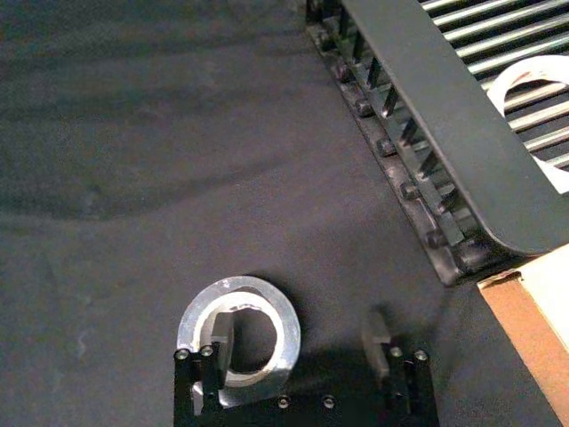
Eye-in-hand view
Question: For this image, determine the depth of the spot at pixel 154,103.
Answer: around 244 mm

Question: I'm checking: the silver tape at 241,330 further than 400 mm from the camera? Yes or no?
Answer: no

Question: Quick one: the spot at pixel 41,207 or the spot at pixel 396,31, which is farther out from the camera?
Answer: the spot at pixel 41,207

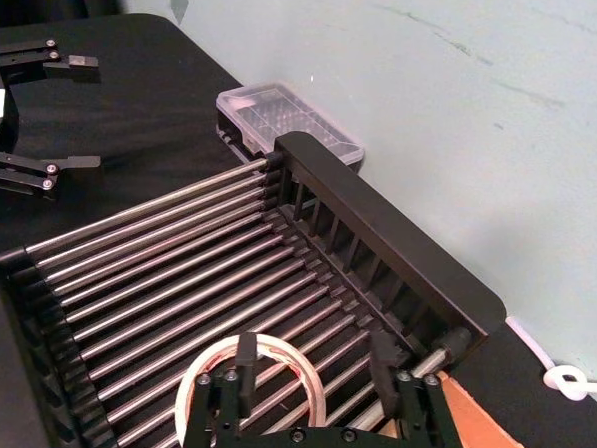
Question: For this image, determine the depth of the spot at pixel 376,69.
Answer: around 346 mm

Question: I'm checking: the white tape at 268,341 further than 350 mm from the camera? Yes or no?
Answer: no

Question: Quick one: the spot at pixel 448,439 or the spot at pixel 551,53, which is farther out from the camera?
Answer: the spot at pixel 551,53

